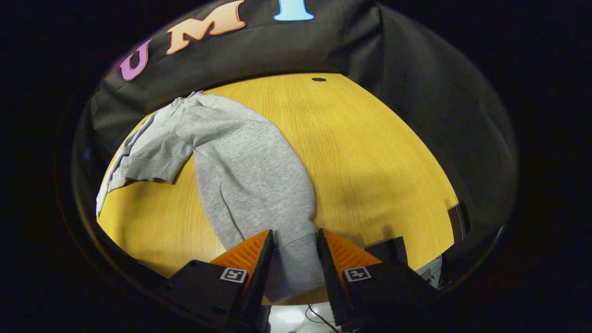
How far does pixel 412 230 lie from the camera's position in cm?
13.6

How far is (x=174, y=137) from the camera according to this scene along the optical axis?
0.758 ft

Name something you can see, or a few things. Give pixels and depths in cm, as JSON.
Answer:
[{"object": "table", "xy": [370, 148], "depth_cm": 22.7}]

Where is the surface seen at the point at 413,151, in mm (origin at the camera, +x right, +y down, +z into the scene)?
(225, -42, 219)

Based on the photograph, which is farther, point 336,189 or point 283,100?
point 283,100

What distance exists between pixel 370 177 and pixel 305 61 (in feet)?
2.022

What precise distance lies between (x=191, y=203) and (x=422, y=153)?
41.5cm

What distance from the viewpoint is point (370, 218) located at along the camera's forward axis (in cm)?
15.5

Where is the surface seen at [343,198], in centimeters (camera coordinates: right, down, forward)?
(5.8, 3.9, 17.5)

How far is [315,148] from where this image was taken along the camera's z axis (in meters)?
0.233

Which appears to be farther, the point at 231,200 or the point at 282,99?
the point at 282,99

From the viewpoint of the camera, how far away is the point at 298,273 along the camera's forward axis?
10.4 cm

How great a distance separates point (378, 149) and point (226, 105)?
1.180 feet

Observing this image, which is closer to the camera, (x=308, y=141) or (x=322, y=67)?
(x=308, y=141)

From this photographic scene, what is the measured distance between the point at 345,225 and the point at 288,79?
1.905 feet

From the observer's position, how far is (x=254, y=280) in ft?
0.206

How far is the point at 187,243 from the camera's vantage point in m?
0.135

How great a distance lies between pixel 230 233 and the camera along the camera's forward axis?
0.142 m
